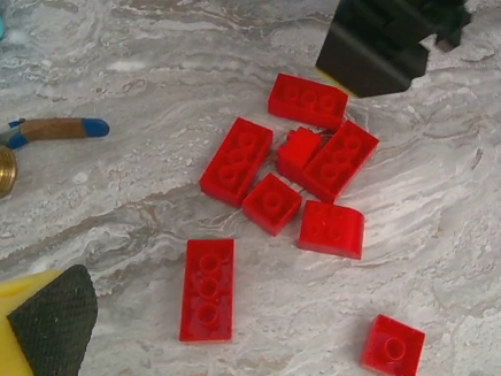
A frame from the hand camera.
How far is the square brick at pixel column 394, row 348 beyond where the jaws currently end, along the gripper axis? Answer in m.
Around 0.127 metres forward.

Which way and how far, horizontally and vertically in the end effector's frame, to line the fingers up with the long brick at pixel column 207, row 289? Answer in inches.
Move the gripper 2.6 inches to the left and 5.9 inches down.

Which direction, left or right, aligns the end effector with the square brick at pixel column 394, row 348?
Right for the square brick at pixel column 394, row 348.

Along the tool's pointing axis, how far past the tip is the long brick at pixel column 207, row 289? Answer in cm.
Around 14.9 centimetres forward.

